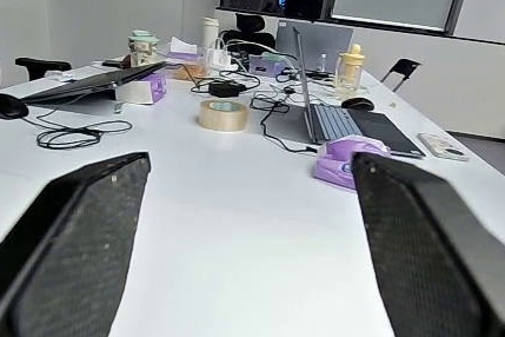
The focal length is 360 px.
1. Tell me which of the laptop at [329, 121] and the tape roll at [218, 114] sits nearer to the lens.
the tape roll
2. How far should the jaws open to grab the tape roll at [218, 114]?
approx. 106 millimeters
